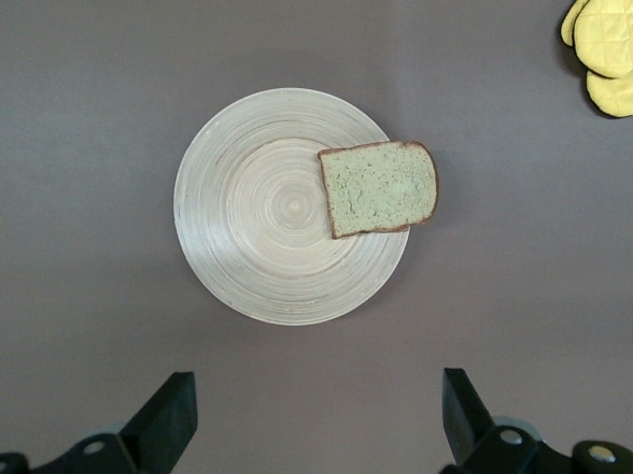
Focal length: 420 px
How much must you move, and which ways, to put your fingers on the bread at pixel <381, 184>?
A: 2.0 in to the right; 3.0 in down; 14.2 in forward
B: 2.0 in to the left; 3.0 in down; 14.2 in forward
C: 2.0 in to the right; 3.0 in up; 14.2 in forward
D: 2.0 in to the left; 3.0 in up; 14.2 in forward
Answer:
C
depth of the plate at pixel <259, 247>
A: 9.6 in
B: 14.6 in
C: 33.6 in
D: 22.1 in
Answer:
D
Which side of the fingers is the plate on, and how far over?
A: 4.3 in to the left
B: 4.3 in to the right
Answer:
A
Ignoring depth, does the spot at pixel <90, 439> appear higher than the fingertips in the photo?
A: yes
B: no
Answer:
B
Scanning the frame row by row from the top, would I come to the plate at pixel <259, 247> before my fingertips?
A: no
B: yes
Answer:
B
